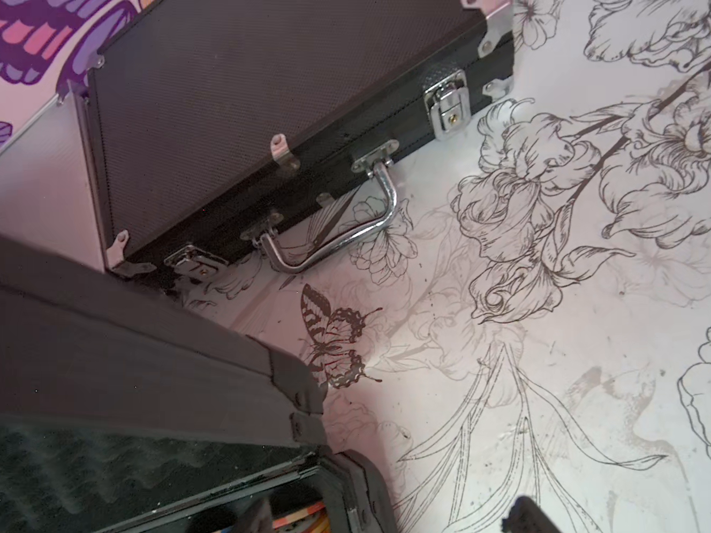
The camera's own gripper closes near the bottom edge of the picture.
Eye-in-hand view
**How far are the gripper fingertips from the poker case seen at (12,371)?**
0.090 m

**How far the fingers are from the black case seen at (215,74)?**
0.292 m

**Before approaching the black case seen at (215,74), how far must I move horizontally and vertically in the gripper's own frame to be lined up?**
left: 0.126 m, up: 0.116 m

